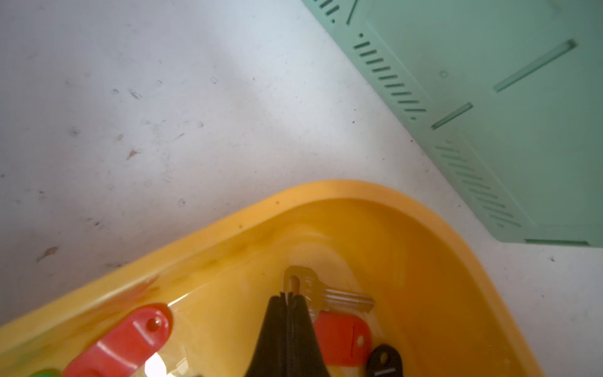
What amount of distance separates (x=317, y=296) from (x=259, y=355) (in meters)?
0.059

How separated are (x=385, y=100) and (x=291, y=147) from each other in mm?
73

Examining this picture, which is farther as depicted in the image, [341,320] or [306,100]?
[306,100]

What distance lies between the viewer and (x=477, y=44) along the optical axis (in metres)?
0.090

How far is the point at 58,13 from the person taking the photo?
134 mm

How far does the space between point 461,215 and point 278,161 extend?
125 mm

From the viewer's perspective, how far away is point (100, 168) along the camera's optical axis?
0.398 feet

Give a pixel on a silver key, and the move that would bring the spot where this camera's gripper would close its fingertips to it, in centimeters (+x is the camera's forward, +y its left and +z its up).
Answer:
(326,295), offset (2.2, -1.9, -0.5)

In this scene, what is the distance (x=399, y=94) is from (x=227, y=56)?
11.4 centimetres

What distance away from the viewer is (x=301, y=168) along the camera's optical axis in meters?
0.132

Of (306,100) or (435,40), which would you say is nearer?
(435,40)

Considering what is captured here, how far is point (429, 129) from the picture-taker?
0.431 feet

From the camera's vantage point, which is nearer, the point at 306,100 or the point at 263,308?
the point at 263,308

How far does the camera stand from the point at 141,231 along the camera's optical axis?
118 millimetres

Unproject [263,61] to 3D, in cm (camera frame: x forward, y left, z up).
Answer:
(14.2, 1.9, 7.9)

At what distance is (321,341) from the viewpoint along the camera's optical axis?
111 millimetres

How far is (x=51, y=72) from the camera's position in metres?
0.128

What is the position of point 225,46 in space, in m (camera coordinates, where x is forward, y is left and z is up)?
(0.141, 0.044, 0.088)

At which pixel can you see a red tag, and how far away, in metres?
[342,333], 0.112 metres
